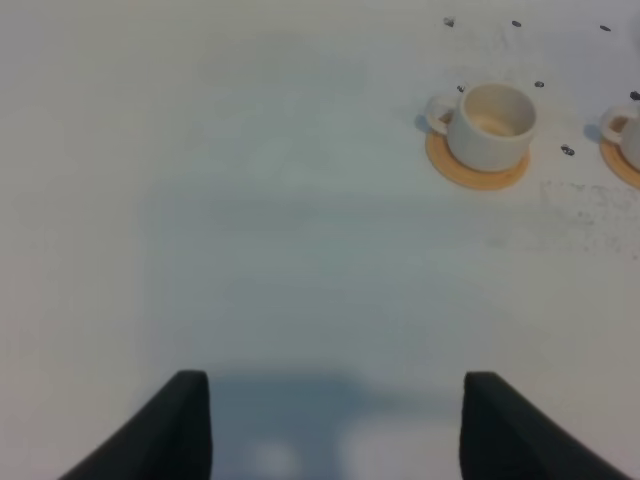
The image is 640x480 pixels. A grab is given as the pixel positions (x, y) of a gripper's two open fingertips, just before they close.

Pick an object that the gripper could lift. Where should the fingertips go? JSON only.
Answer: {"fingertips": [[416, 135], [537, 151]]}

